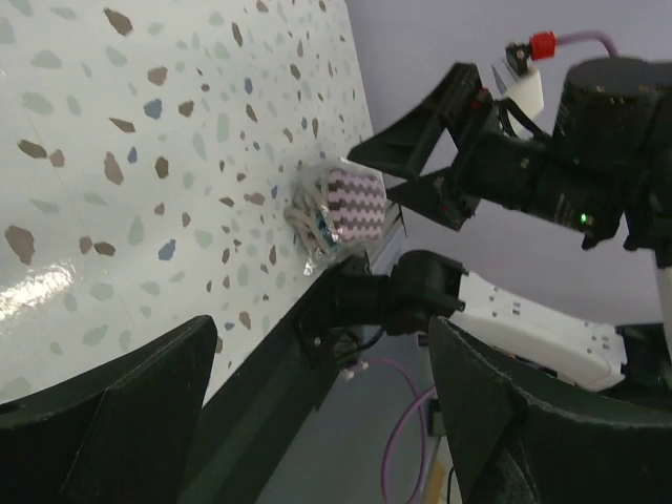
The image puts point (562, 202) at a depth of 0.302 m.
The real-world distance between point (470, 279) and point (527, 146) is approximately 0.173 m.
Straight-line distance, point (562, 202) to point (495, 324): 0.166 m.
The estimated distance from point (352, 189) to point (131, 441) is 0.389 m.
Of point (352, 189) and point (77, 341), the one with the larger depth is point (352, 189).
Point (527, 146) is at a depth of 0.321 m.
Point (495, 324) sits 0.425 m from the camera.
